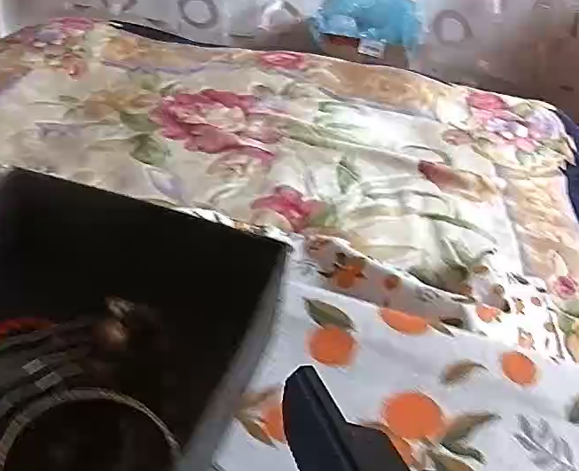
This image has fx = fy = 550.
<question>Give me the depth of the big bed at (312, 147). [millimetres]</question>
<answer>Roughly 980 mm.</answer>
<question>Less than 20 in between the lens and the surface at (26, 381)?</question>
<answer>Yes.</answer>
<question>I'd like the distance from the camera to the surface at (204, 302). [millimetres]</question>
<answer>The camera is 213 mm from the surface at (204, 302).</answer>
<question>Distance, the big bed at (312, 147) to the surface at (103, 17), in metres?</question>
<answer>Straight line: 1.41 m.</answer>
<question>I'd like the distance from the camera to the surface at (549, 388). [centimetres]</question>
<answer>Looks like 23 cm.</answer>
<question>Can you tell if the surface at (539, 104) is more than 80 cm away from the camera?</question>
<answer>Yes.</answer>
